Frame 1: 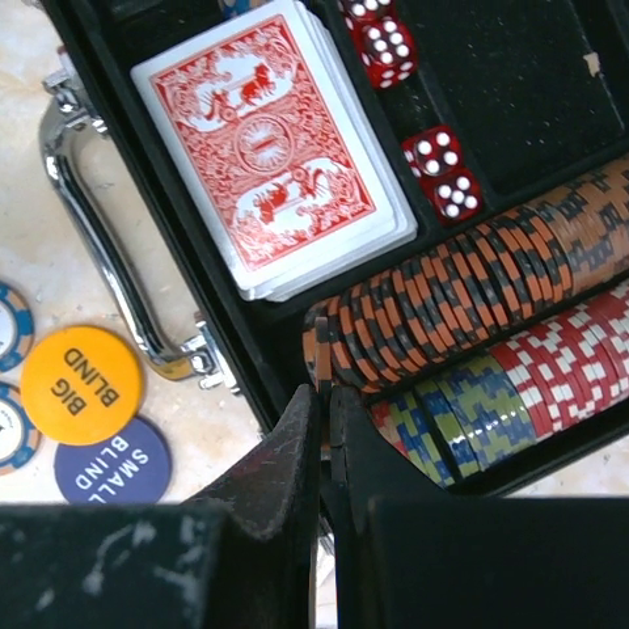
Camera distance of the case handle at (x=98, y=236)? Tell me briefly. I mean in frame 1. The depth is 22.4 cm.
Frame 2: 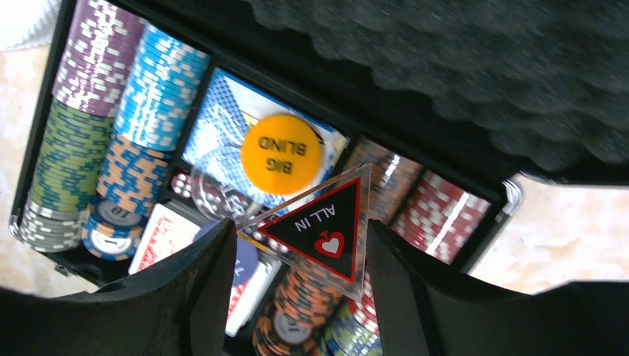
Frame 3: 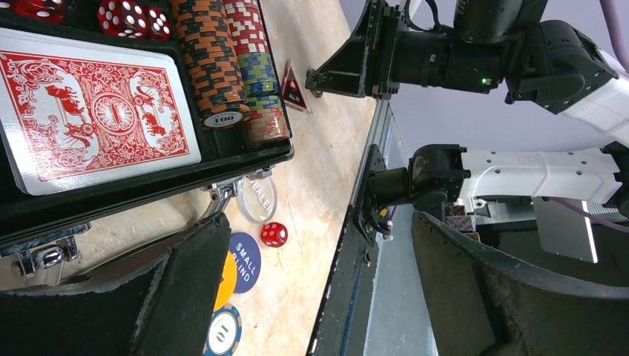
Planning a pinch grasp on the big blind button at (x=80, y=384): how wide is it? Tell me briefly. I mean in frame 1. Around 5.0 cm, I'd say.
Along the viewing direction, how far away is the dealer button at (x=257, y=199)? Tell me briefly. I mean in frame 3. The camera is 28.4 cm from the dealer button at (x=257, y=199).
